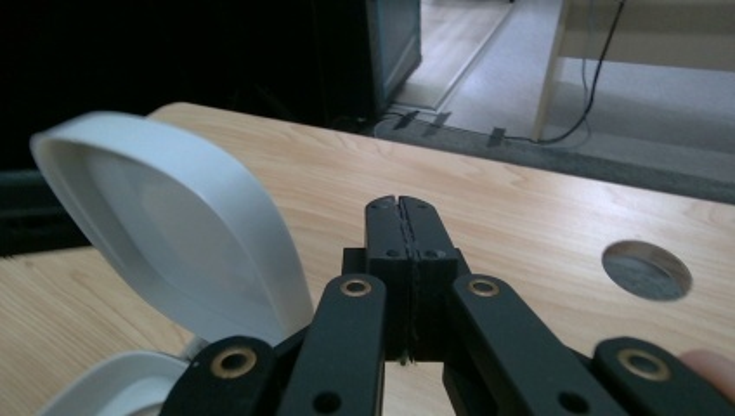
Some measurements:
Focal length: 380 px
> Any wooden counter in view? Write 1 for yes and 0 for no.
1
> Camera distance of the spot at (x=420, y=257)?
Roughly 3.1 in from the viewpoint.
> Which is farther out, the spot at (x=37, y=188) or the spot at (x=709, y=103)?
That's the spot at (x=709, y=103).
